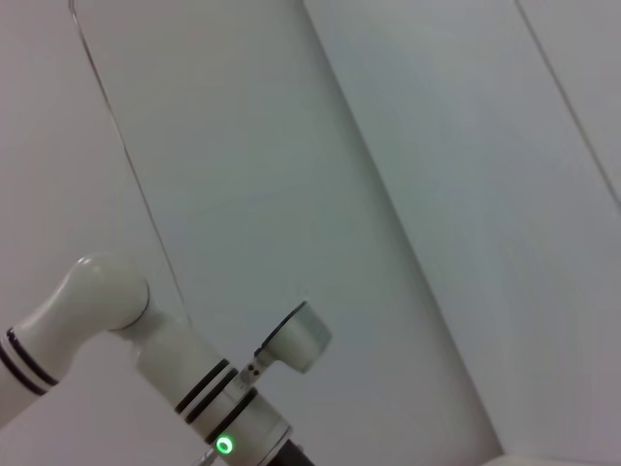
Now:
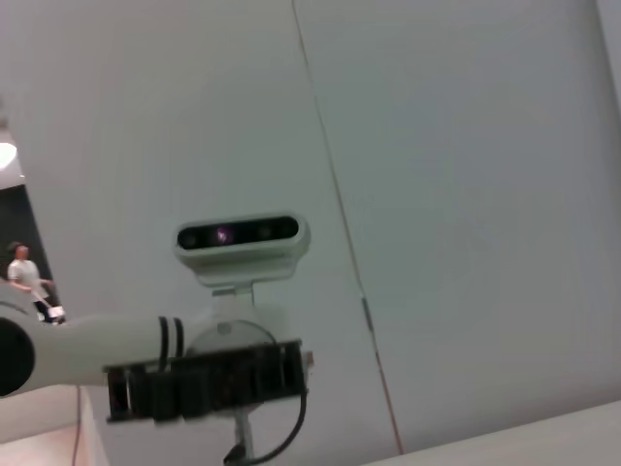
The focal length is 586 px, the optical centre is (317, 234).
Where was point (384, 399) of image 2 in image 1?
out of view
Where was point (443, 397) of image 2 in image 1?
out of view
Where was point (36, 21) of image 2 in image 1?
out of view
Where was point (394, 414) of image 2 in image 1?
out of view
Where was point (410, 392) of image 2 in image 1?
out of view
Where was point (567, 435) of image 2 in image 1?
out of view
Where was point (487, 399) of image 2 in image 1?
out of view
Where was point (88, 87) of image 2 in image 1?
out of view
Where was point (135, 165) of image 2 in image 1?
out of view
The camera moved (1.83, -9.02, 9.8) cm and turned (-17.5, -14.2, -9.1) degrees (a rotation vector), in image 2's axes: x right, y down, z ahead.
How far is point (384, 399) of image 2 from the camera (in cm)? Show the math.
In image 1: out of view, so can't triangulate
Depth by eye ~ 80.3 cm
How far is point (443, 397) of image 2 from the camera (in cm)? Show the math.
In image 1: out of view, so can't triangulate
Depth by eye ~ 80.2 cm
